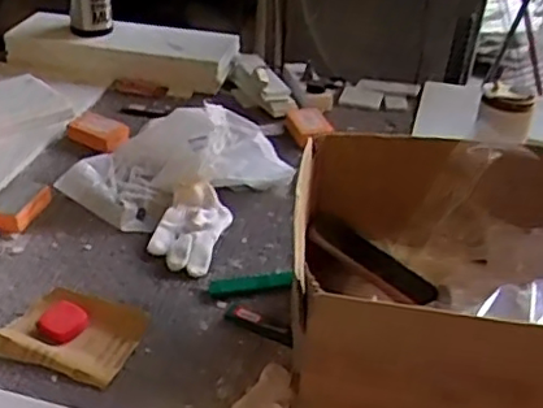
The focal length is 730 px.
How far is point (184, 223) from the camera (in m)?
1.01
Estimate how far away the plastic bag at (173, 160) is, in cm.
112.5
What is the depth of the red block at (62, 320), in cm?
88.2
